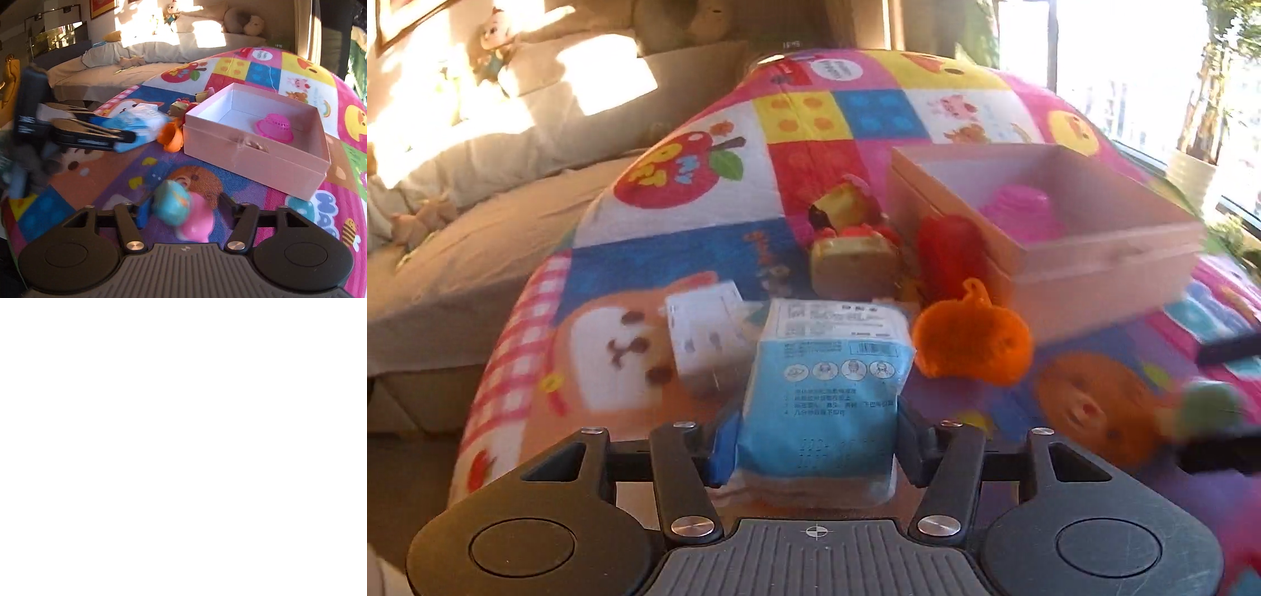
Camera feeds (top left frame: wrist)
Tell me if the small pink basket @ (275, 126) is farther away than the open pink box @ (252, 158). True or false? true
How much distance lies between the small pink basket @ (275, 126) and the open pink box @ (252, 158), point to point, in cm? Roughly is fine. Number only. 13
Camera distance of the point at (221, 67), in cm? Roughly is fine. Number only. 45
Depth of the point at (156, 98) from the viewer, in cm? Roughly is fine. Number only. 44
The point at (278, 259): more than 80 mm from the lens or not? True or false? false
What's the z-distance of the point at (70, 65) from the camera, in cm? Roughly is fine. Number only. 160
